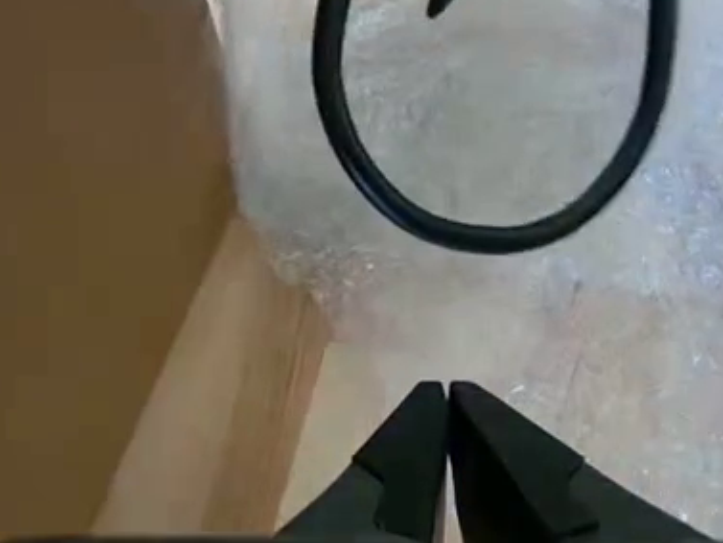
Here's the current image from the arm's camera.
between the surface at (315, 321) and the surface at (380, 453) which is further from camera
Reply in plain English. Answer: My answer is the surface at (315, 321).
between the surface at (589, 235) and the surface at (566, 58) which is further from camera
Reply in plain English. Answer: My answer is the surface at (566, 58).
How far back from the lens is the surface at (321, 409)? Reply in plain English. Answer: Depth: 0.243 metres.
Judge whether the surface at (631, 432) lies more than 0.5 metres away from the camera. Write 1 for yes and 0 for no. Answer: 0
